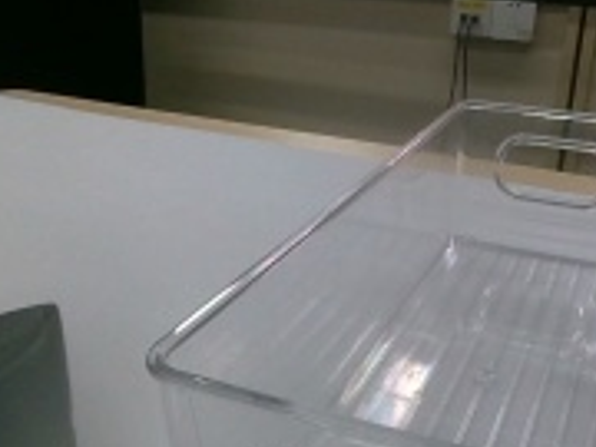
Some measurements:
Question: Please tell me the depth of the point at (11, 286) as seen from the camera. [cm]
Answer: 33.9 centimeters.

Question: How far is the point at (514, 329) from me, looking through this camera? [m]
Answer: 0.294 meters.

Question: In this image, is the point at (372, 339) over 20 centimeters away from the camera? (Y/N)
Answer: Y.

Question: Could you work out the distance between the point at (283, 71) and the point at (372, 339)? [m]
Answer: 1.478 meters.

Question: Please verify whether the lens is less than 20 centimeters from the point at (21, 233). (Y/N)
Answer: N.

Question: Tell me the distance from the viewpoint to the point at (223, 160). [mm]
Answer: 499 millimeters.

